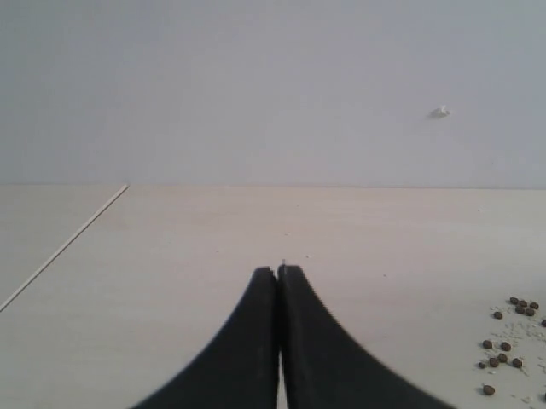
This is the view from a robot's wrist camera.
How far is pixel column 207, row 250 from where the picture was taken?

about 55.3 centimetres

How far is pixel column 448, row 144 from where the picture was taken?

about 64.0 centimetres

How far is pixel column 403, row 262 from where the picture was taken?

about 50.3 centimetres

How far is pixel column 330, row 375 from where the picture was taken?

about 6.7 centimetres

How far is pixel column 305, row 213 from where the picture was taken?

about 63.1 centimetres

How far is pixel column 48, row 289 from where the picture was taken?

about 49.5 centimetres

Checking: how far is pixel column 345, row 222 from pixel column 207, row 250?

about 19.8 centimetres

